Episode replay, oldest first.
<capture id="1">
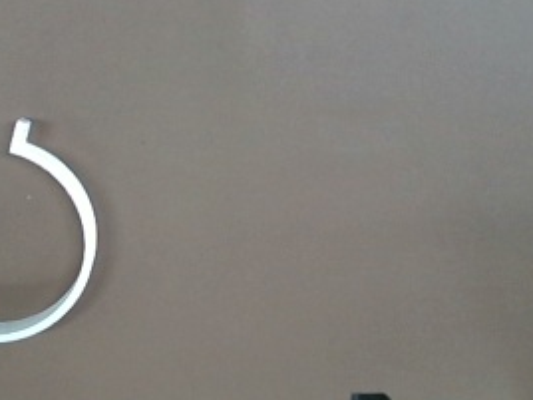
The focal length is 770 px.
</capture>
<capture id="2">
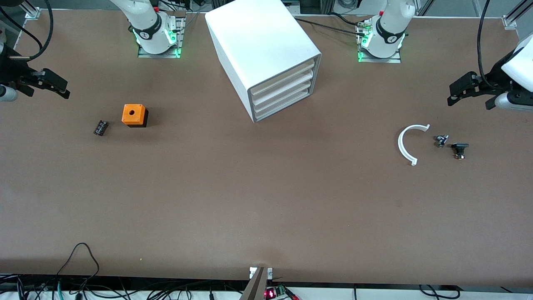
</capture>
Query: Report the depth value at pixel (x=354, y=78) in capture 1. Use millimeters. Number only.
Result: 615
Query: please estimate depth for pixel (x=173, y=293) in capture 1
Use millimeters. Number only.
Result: 631
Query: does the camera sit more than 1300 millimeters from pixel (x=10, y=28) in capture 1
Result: no
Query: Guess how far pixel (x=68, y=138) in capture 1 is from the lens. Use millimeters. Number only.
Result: 593
